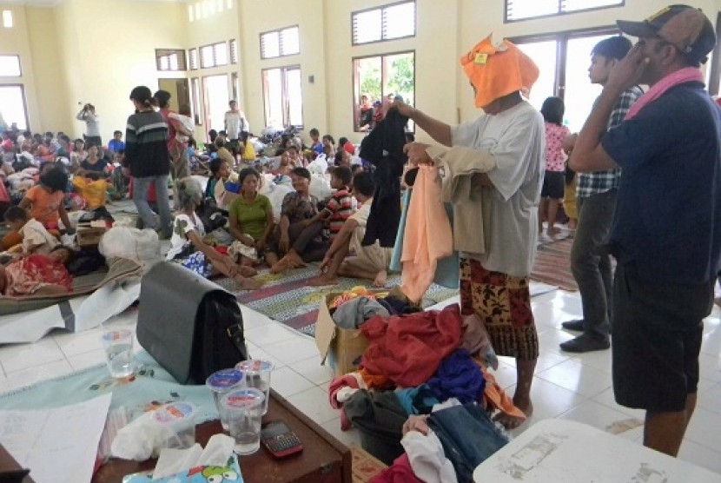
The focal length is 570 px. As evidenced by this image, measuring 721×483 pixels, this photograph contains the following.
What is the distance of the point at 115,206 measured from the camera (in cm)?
772

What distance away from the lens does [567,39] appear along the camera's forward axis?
691 centimetres

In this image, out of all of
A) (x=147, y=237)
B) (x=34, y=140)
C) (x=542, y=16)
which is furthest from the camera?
(x=34, y=140)

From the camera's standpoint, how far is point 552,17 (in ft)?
22.8

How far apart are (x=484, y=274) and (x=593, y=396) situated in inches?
32.8

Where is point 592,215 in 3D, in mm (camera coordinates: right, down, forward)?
(1083, -123, 2654)

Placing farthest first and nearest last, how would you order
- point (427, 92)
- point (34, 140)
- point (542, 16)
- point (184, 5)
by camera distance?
point (184, 5) → point (34, 140) → point (427, 92) → point (542, 16)

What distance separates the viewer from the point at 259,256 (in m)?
4.66

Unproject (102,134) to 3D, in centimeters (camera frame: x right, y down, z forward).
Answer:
(-650, -271, 1438)

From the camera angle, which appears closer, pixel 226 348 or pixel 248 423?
pixel 248 423

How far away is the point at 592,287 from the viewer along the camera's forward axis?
110 inches

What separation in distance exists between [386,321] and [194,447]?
124cm

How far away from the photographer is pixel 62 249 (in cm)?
430

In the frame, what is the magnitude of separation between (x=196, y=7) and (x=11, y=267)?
482 inches

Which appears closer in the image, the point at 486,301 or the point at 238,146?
the point at 486,301

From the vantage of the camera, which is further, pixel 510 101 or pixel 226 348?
pixel 510 101

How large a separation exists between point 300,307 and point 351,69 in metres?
7.43

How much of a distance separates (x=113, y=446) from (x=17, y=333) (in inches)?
92.6

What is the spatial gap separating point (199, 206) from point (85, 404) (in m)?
3.92

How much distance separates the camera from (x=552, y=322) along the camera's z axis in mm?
3291

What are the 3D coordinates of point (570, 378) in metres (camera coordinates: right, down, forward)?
(0.96, 0.63, 2.62)

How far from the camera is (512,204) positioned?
79.3 inches

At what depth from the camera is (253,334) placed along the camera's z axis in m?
3.24
